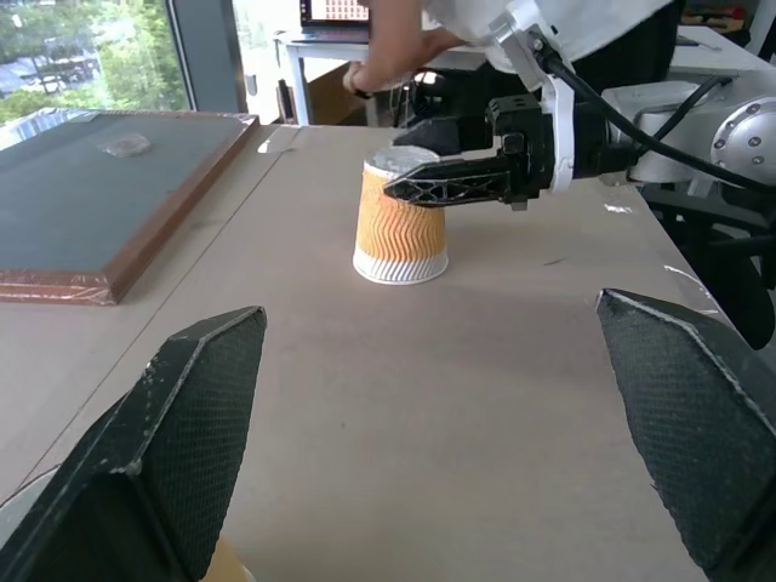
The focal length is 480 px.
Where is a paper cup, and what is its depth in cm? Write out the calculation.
Pixel: (400, 235)
Endpoints: (400, 147), (400, 284)
Size in pixels = 284 - 147 = 137 px
Real size ≈ 9.8 cm
Distance from the camera = focal length × real size / size in pixels = 480 × 9.8 / 137 = 34.3 cm
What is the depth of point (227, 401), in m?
0.079
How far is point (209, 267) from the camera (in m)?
0.377
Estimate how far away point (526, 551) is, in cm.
20.1
